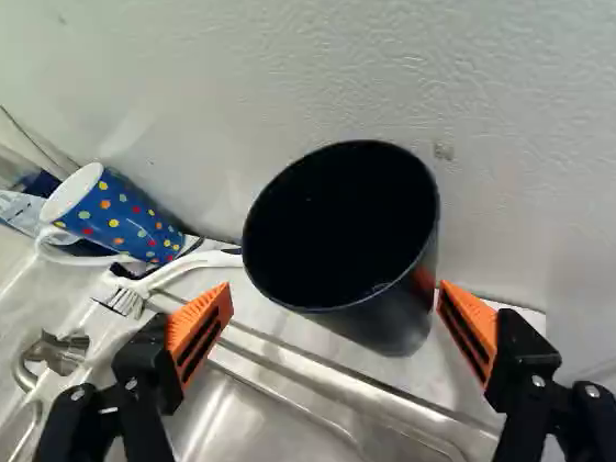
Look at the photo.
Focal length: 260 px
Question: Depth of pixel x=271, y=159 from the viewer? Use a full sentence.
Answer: The depth of pixel x=271, y=159 is 7.1in.

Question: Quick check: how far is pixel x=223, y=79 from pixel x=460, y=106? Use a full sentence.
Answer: The distance of pixel x=223, y=79 from pixel x=460, y=106 is about 4.5in.

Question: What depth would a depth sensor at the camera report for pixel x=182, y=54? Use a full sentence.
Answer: In this image, the depth of pixel x=182, y=54 is roughly 5.3in.

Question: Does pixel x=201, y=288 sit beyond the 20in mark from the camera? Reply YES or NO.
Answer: NO

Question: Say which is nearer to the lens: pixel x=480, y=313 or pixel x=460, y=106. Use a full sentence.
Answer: Between pixel x=460, y=106 and pixel x=480, y=313, the nearer to the camera turns out to be pixel x=460, y=106.

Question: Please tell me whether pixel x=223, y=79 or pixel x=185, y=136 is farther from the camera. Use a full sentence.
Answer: Of pixel x=223, y=79 and pixel x=185, y=136, the one sitting further away is pixel x=185, y=136.

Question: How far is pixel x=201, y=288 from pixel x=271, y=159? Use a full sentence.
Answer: The estimated distance from pixel x=271, y=159 to pixel x=201, y=288 is 9.6in.

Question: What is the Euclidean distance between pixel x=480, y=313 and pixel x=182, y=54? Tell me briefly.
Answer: Straight-line distance, pixel x=480, y=313 to pixel x=182, y=54: 8.0in.

